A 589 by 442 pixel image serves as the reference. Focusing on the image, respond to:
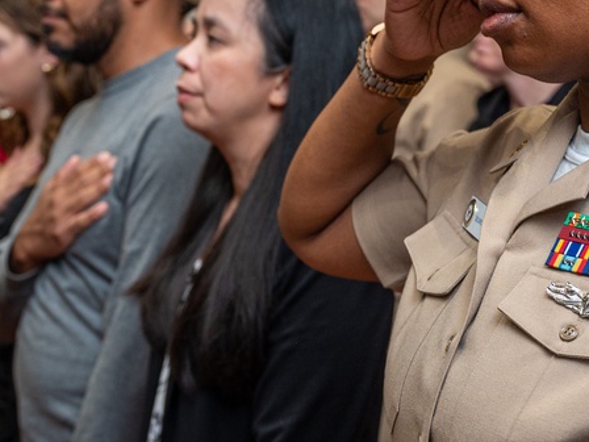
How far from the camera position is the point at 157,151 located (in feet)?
7.24

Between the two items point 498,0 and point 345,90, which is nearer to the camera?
point 498,0

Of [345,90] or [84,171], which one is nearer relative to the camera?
[345,90]

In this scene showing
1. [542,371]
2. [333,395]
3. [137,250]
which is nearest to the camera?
[542,371]

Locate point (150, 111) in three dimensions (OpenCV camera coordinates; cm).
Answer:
(-28, -22, 227)

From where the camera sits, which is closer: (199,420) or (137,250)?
(199,420)

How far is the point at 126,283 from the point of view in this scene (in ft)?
6.95

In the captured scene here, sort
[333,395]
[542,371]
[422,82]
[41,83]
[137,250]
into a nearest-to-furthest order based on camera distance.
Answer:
[542,371]
[422,82]
[333,395]
[137,250]
[41,83]

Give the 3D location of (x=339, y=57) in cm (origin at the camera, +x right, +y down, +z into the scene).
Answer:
(8, -27, 189)

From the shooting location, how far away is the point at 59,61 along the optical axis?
293cm

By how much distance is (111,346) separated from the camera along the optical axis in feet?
6.88

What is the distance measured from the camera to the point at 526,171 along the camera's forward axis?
111cm

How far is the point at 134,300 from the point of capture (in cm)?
210

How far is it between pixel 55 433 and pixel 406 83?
131cm

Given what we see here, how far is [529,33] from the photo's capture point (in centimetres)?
101

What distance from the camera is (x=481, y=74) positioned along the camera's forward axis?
3.17 metres

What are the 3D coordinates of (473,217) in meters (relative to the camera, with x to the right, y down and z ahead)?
(0.18, 0.00, 1.16)

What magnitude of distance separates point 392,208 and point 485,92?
1.68m

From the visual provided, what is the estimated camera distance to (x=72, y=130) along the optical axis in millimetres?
2558

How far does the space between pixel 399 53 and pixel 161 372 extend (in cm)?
86

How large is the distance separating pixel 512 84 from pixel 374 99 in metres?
1.29

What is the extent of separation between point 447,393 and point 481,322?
7cm

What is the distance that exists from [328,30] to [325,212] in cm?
59
